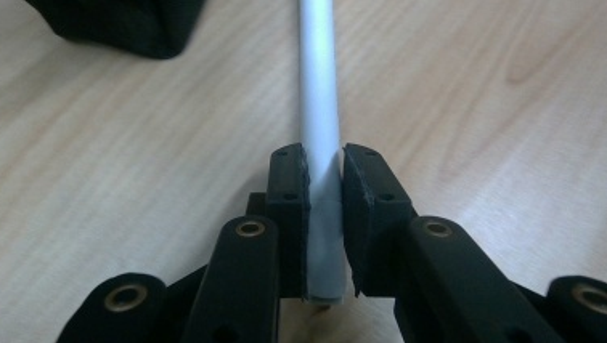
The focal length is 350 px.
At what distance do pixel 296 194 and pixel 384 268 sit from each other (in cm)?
2.6

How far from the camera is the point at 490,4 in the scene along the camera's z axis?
14.6 cm

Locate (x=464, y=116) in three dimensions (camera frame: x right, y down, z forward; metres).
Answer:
(0.058, -0.020, 0.126)

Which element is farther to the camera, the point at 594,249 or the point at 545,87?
the point at 545,87

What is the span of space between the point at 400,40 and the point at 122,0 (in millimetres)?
100

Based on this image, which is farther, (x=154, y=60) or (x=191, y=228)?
(x=154, y=60)

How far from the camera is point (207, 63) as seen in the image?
0.429 ft

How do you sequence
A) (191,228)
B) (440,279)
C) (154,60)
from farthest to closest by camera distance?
(154,60)
(191,228)
(440,279)

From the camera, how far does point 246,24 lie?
138 millimetres

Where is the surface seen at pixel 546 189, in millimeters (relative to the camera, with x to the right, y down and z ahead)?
(80, 6, 117)

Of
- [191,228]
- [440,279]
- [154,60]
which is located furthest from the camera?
[154,60]

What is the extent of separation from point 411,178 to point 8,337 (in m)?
0.129

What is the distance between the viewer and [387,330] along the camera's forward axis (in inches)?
3.95

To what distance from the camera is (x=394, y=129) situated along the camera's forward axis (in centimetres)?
12.3

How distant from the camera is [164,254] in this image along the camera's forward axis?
106 millimetres

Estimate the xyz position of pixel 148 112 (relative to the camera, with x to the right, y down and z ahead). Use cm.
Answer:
(-5.6, -2.1, 12.2)

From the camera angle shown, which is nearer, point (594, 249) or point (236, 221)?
point (236, 221)

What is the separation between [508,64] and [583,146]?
3.9 centimetres

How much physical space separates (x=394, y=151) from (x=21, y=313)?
0.125 meters

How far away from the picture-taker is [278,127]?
122 millimetres

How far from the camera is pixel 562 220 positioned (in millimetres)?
114

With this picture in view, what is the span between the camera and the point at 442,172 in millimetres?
118

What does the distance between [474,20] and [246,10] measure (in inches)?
3.67
